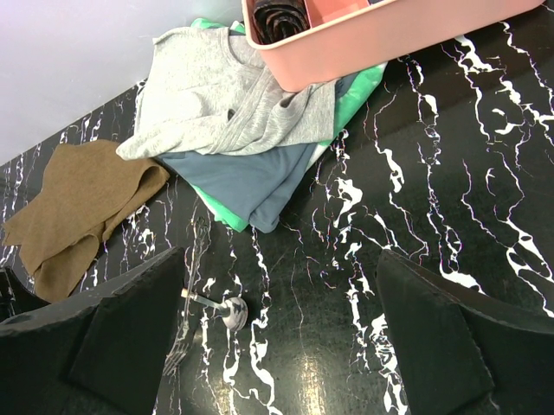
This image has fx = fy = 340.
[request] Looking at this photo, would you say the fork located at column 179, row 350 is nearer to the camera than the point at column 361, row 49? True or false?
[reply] False
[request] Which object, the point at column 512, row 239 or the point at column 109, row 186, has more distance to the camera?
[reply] The point at column 109, row 186
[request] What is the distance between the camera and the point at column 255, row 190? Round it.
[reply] 0.39 m
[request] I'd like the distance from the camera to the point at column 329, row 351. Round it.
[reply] 0.34 m
